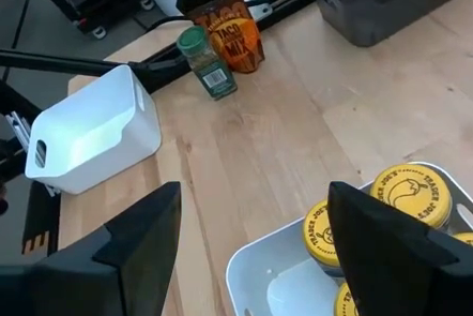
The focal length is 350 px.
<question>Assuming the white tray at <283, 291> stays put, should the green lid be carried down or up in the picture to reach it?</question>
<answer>Down.</answer>
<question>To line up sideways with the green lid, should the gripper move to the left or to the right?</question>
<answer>Left.</answer>
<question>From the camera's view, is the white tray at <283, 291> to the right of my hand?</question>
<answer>Yes.</answer>
